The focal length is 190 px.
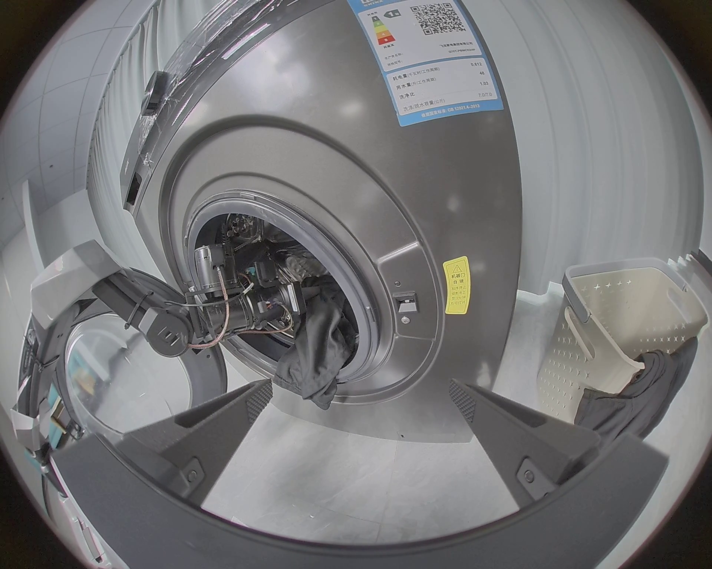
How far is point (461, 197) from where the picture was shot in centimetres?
11.1

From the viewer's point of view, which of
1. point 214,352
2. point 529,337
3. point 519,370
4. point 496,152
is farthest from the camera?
point 529,337

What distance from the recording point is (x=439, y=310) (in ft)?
0.54

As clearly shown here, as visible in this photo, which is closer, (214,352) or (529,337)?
(214,352)

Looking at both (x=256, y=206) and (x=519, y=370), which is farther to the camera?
(x=519, y=370)

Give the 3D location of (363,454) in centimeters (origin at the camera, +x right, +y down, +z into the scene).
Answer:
(1.9, 46.6, 41.2)

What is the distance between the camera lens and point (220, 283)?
20.8 centimetres

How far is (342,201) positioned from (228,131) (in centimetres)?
12.9

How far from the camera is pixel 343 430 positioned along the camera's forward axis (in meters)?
0.48

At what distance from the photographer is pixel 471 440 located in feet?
1.14

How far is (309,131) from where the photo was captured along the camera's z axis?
0.370 feet

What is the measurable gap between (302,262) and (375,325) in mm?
453

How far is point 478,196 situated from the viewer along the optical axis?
0.349ft

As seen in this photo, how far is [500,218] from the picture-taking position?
0.11 metres

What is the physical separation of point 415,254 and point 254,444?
0.79m

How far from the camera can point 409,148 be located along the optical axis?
10.4cm

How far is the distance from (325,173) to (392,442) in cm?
59.9

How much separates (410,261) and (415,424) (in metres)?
0.35

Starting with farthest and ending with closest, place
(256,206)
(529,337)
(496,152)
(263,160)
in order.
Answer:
(529,337) → (256,206) → (263,160) → (496,152)

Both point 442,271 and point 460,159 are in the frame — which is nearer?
point 460,159

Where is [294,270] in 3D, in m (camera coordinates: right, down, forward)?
(-0.204, -0.041, 0.619)

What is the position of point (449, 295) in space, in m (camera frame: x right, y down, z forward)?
(0.078, 0.010, 0.152)

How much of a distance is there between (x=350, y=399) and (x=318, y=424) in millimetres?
322
